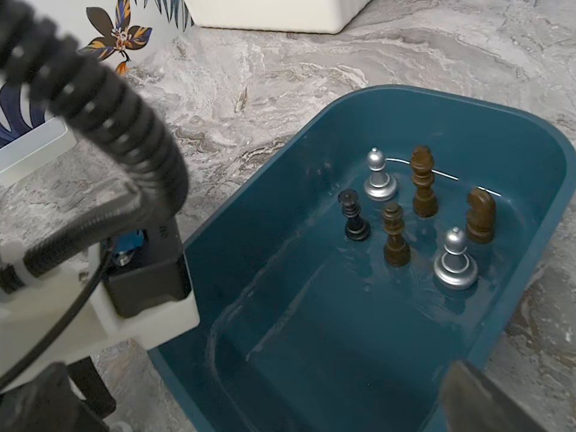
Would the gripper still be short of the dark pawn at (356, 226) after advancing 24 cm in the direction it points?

Nope

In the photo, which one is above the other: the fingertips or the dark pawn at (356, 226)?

The dark pawn at (356, 226) appears above the fingertips in the photo.

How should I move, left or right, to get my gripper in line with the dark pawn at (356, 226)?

My answer: right.

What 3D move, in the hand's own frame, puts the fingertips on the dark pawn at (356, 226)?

Move the gripper 6.7 cm right, 8.3 cm down and 17.7 cm forward.

